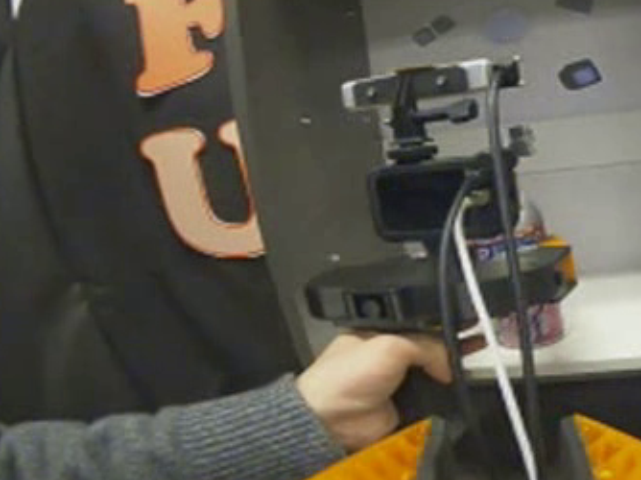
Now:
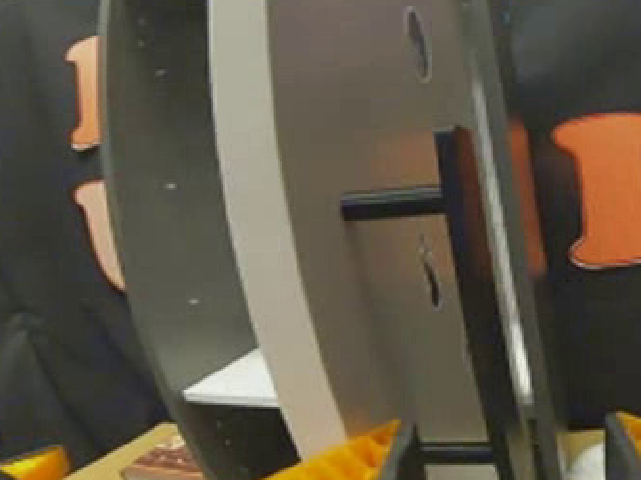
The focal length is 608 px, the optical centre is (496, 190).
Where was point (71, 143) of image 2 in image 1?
[136, 90]
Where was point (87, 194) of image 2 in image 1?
[157, 146]
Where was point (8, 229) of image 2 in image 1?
[64, 191]
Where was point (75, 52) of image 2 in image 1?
out of view
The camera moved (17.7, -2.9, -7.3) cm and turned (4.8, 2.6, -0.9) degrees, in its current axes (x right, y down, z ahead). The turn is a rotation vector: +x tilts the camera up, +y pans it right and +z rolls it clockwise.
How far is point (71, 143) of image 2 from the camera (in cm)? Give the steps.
Match in image 1: (136, 90)
Lens distortion: too large to triangulate
Depth ≈ 110.1 cm
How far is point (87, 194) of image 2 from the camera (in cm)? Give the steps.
Match in image 1: (157, 146)
Lens distortion: too large to triangulate
Depth ≈ 110.6 cm
